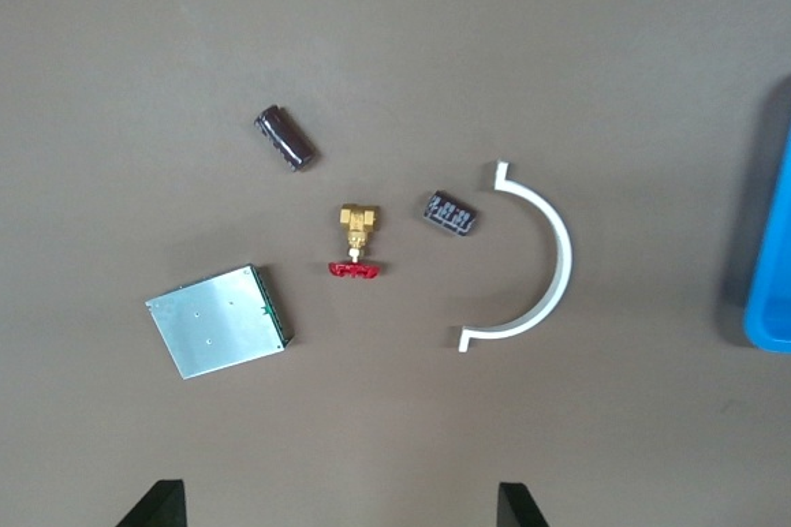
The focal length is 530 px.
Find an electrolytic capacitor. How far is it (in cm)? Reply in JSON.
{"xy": [275, 122], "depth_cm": 51.3}
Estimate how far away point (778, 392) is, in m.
0.562
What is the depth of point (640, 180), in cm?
51.3
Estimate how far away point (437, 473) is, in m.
0.639
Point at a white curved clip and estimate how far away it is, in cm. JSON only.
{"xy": [544, 306], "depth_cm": 54.1}
